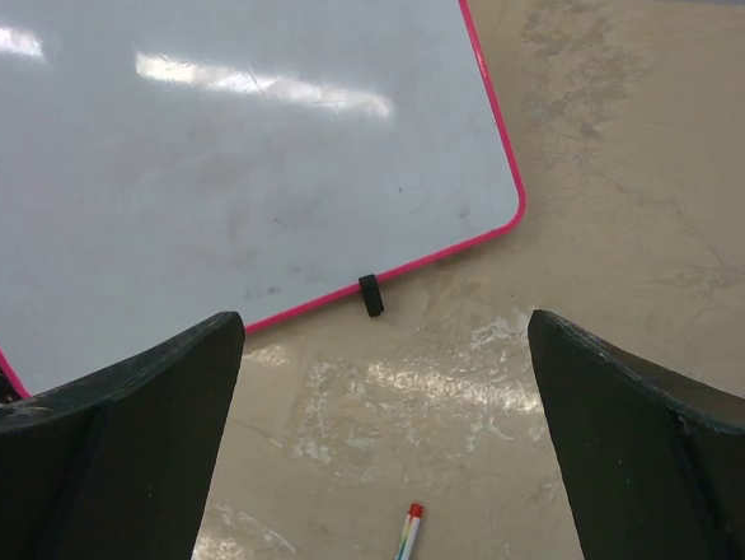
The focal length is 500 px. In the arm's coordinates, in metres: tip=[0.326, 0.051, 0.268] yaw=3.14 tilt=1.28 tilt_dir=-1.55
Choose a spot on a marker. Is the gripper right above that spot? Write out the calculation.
Marker: at (417, 509)
Going straight down, the gripper lands at: (422, 417)
Error right in the picture ≈ -0.005 m
Error up in the picture ≈ -0.064 m
Picture right, in the arm's axes = (cos(yaw), sin(yaw)) = (cos(3.14), sin(3.14)) = (-1.000, 0.002)
Picture up, in the arm's axes = (-sin(yaw), cos(yaw)) = (-0.002, -1.000)
Move = error right · picture right + error up · picture up = -0.005 · (-1.000, 0.002) + (-0.064) · (-0.002, -1.000) = (0.005, 0.064) m
New position = tip + move = (0.326, 0.051) + (0.005, 0.064) = (0.331, 0.115) m
Distance to move = √(0.005² + 0.064²) = 0.064 m
Lined up (within 0.02 m)? 0.064 ≥ 0.02, so no
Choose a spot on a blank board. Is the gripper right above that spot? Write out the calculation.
Blank board: at (242, 130)
Going straight down, the gripper lands at: (422, 417)
Error right in the picture ≈ -0.117 m
Error up in the picture ≈ 0.186 m
Picture right, in the arm's axes = (cos(yaw), sin(yaw)) = (cos(3.14), sin(3.14)) = (-1.000, 0.002)
Picture up, in the arm's axes = (-sin(yaw), cos(yaw)) = (-0.002, -1.000)
Move = error right · picture right + error up · picture up = -0.117 · (-1.000, 0.002) + 0.186 · (-0.002, -1.000) = (0.117, -0.186) m
New position = tip + move = (0.326, 0.051) + (0.117, -0.186) = (0.443, -0.135) m
Distance to move = √(0.117² + (-0.186)²) = 0.220 m
Lined up (within 0.02 m)? 0.220 ≥ 0.02, so no
